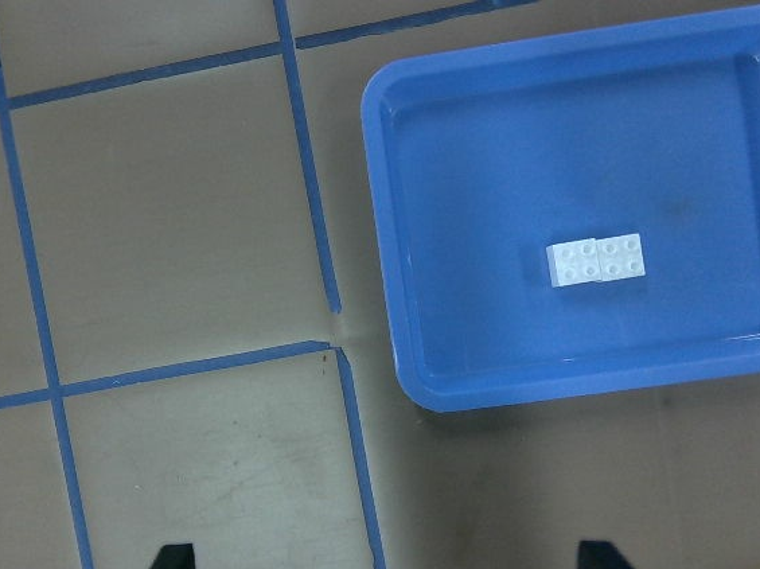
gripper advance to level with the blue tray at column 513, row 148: 0.350 metres
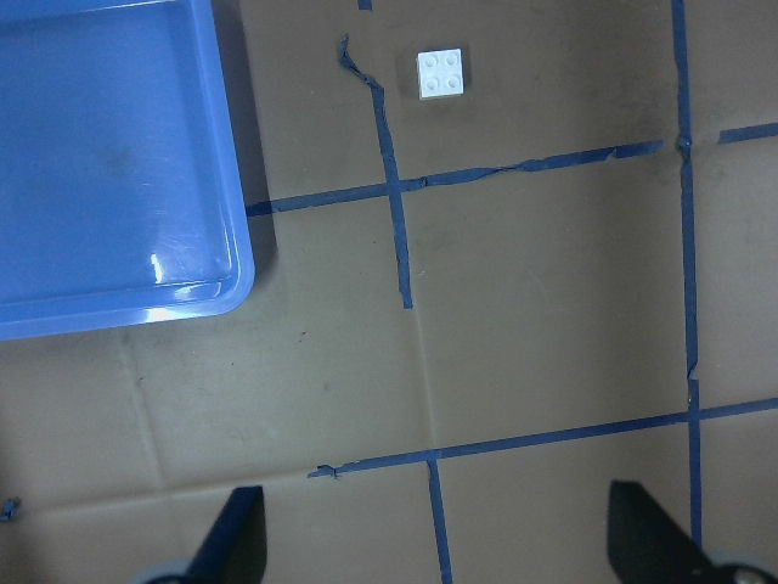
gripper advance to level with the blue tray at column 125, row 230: 0.308 metres
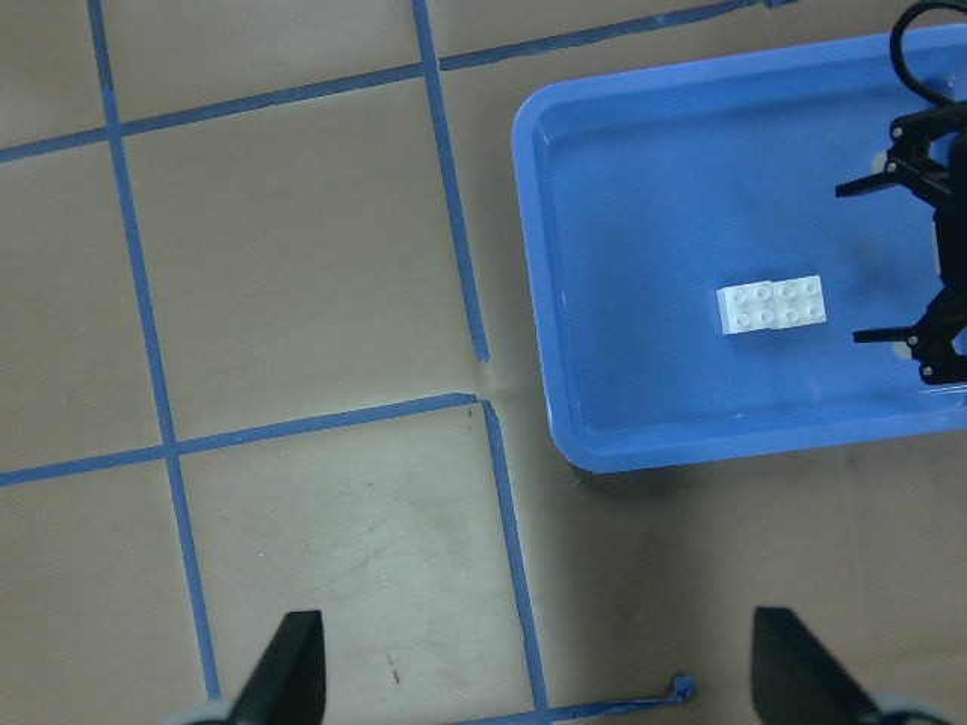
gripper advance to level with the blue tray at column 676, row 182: 0.356 metres
